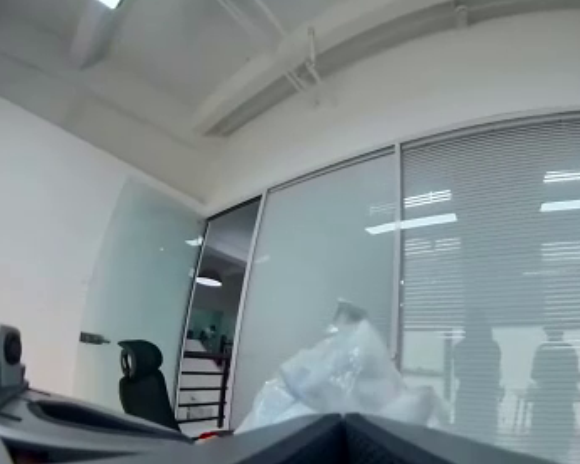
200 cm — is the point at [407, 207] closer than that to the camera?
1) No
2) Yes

2

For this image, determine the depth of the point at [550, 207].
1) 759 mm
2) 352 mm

1

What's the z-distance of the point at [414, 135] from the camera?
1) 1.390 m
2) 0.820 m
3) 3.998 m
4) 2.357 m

1

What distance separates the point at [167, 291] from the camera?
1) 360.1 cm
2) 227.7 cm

2

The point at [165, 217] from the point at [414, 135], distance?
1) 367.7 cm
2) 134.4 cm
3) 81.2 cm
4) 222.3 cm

4

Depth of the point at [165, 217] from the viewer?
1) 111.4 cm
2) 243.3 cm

2

